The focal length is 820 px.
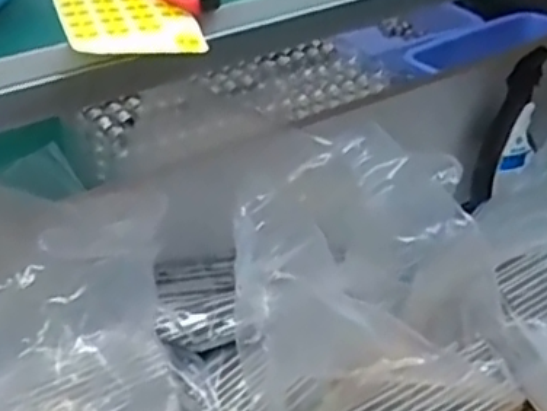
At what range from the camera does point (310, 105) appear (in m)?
1.24

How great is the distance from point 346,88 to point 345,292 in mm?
640

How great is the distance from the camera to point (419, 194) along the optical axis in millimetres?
735

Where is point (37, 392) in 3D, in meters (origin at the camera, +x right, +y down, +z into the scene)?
(-0.202, 0.160, 0.706)

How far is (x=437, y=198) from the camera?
2.405 feet

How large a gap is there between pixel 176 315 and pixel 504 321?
0.32 metres

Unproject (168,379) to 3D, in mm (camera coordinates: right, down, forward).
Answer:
(-97, 160, 764)

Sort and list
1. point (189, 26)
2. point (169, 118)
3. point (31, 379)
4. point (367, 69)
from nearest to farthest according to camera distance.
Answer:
point (189, 26) → point (31, 379) → point (169, 118) → point (367, 69)

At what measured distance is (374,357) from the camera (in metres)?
0.73

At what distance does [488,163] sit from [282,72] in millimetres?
372

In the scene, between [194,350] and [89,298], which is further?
[194,350]

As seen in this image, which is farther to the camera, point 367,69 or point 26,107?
point 367,69

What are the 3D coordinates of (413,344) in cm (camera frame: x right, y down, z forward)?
(12.1, 12.0, 72.7)

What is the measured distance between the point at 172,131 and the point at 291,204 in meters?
0.18

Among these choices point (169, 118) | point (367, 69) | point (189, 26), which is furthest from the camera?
point (367, 69)

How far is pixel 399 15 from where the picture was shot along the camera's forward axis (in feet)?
5.76

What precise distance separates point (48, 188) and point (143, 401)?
0.709 ft

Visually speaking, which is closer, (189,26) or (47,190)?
(189,26)

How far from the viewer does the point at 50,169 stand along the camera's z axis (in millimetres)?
776

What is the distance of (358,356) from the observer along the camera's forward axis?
28.67 inches

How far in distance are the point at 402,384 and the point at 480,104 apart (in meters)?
0.46

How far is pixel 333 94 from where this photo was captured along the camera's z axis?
1.27m

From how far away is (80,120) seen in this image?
114.9 centimetres
